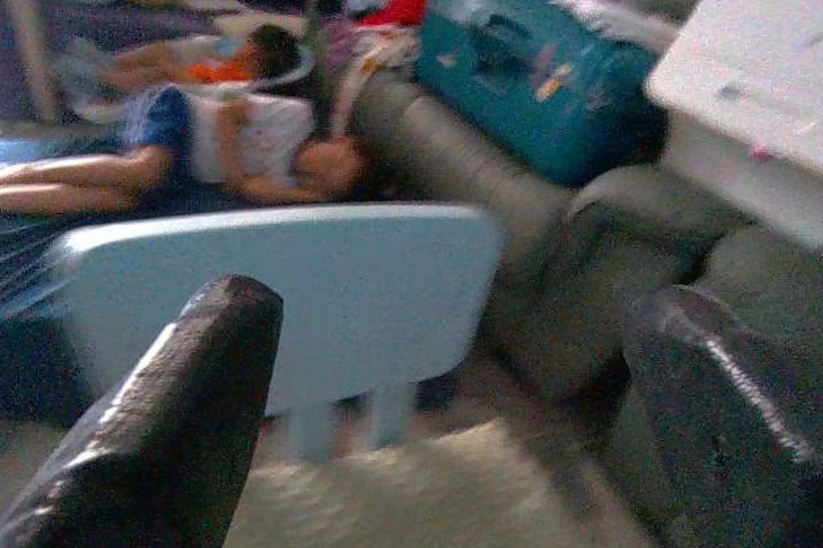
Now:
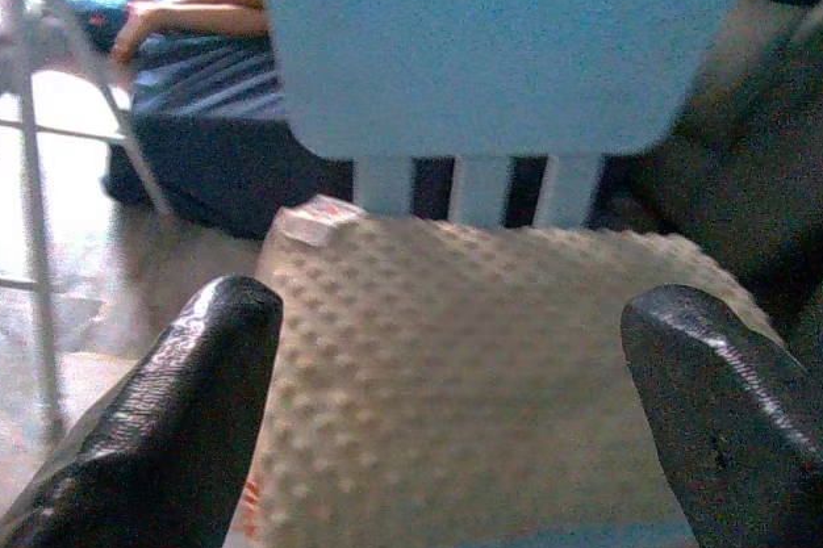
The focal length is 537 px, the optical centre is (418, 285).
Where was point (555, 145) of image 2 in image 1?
[376, 381]
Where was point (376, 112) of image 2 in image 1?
hidden
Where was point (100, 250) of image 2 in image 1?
out of view
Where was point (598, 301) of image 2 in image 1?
[423, 535]
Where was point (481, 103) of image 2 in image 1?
[306, 370]
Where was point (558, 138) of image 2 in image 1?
[377, 376]
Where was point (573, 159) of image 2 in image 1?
[392, 389]
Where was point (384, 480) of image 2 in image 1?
out of view
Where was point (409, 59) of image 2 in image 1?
hidden
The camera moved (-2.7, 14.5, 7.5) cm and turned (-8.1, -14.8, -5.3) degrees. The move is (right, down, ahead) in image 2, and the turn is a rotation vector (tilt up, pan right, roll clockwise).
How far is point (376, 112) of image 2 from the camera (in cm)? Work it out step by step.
Match in image 1: hidden, so can't triangulate
Depth by eye: about 39.8 cm
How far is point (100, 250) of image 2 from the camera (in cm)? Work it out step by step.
Match in image 1: out of view, so can't triangulate
Depth by eye: about 89.7 cm
